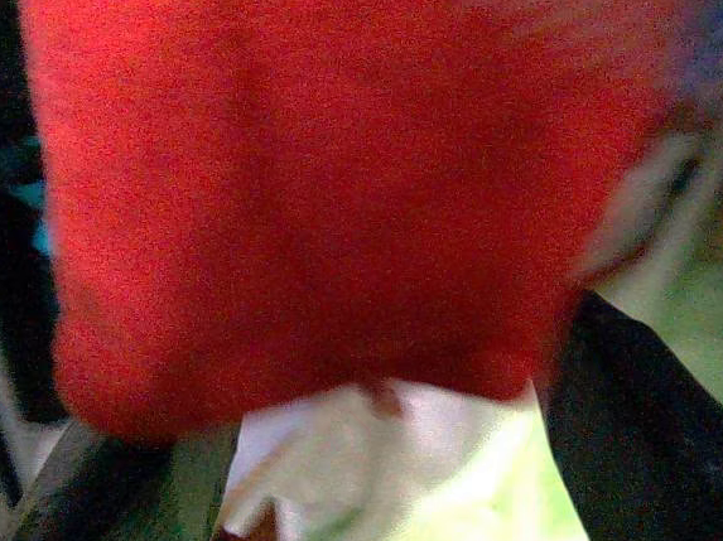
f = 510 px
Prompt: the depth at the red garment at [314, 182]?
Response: 5.7 centimeters.

